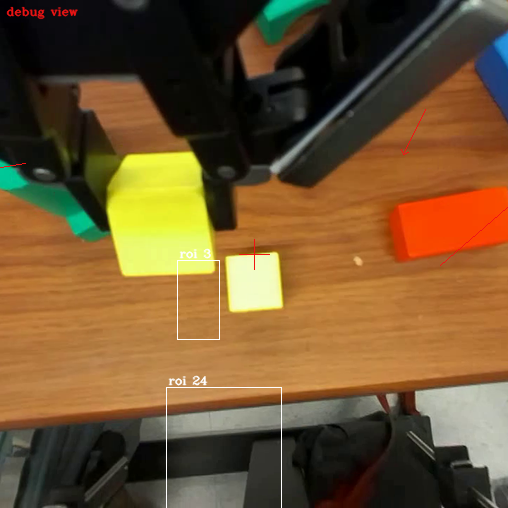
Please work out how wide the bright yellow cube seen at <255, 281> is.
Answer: Roughly 3.1 cm.
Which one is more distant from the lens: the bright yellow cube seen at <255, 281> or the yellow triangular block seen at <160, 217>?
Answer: Probably the bright yellow cube.
